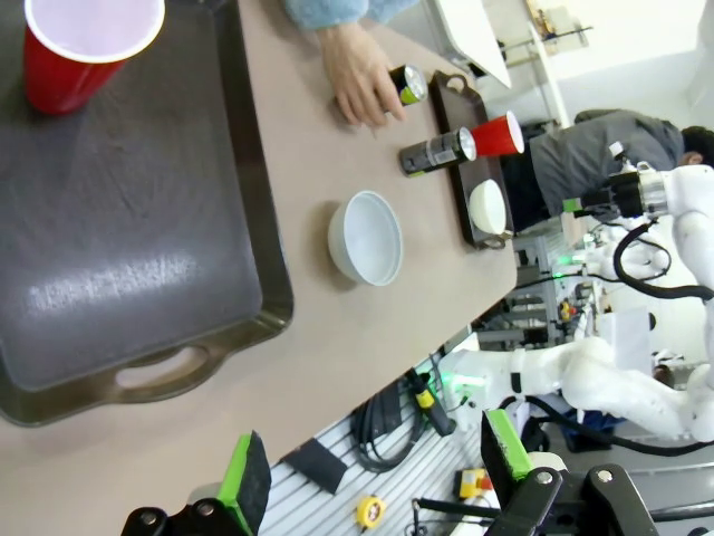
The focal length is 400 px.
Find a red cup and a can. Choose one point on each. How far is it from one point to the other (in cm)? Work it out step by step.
Red cup: at (499, 136), depth ≈ 76.5 cm
Can: at (452, 147), depth ≈ 54.9 cm
Offset across the image ≈ 19.3 cm
Depth offset = 76.5 − 54.9 = 21.6 cm
Straight-line distance = √(offset across the image² + depth offset²) = √(19.3² + 21.6²) = 29.0 cm
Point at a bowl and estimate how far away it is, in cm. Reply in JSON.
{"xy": [365, 233], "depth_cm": 51.2}
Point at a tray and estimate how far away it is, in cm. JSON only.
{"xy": [140, 259], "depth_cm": 30.9}
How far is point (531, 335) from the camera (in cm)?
217.0
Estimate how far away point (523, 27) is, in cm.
308.9
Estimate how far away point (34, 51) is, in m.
0.162
